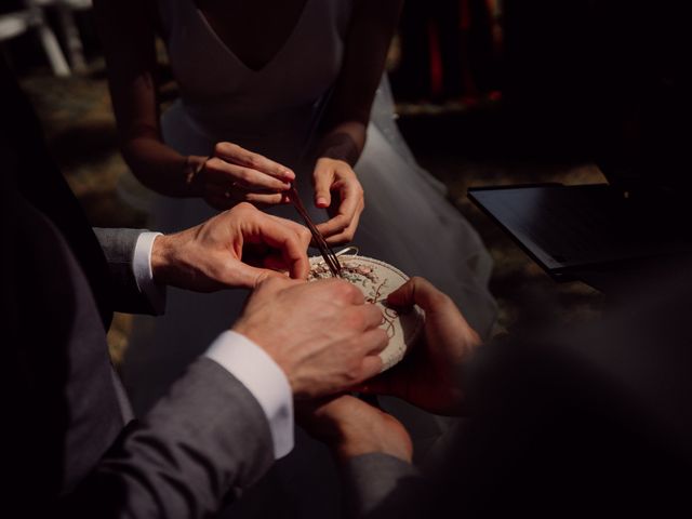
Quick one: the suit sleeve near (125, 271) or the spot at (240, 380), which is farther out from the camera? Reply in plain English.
When the spot at (240, 380) and the suit sleeve near (125, 271) are compared by camera distance, the farther is the suit sleeve near (125, 271).
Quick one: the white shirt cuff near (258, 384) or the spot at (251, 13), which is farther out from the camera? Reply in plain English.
When the spot at (251, 13) and the white shirt cuff near (258, 384) are compared by camera distance, the farther is the spot at (251, 13).
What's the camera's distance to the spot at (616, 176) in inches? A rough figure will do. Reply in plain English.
Along the camera's viewing axis, the spot at (616, 176) is 29 inches out.
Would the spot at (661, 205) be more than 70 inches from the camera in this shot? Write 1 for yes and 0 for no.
0
